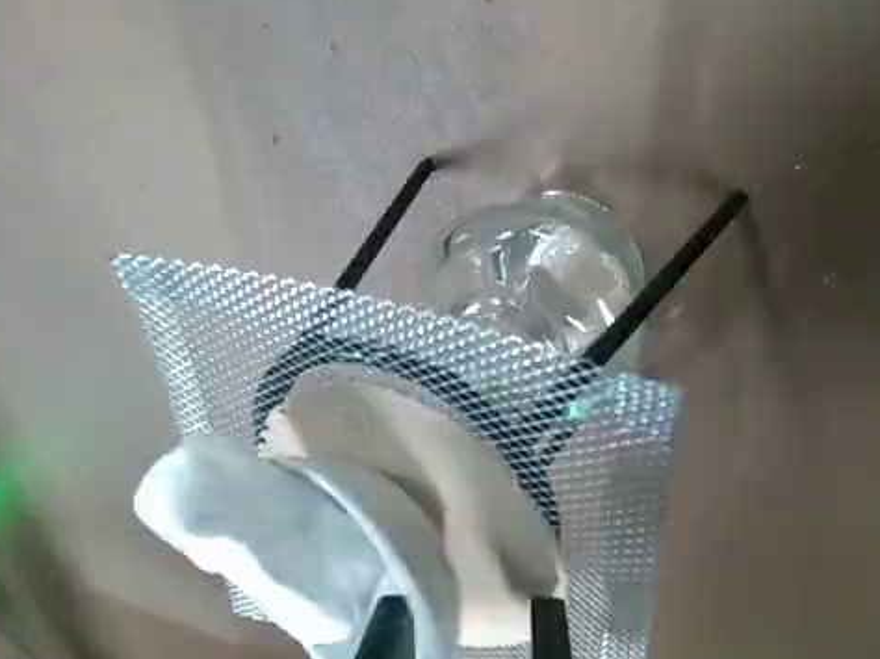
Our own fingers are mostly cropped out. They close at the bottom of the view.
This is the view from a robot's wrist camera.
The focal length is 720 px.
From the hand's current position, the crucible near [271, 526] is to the left.
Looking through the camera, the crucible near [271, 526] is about 5.8 inches away.
